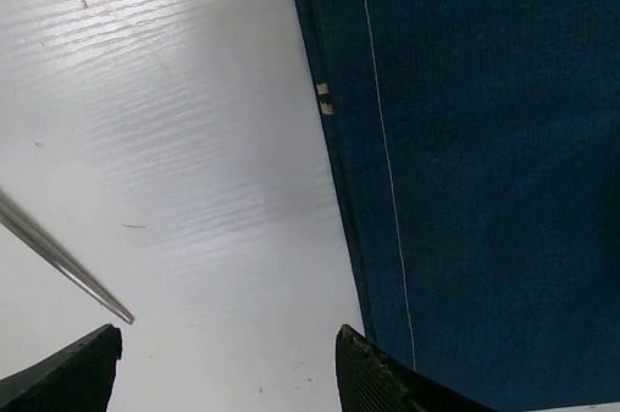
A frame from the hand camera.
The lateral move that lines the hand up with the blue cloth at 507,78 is 11.0 cm to the right.
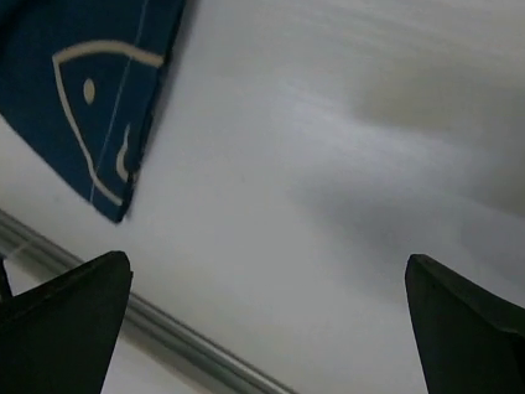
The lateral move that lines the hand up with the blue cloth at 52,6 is 10.6 cm to the left.
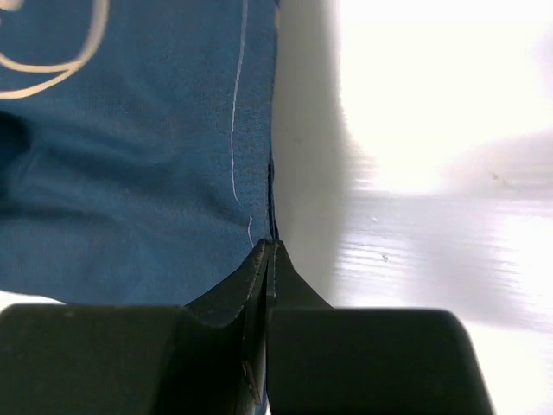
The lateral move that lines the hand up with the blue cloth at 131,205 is 10.0 cm to the left.
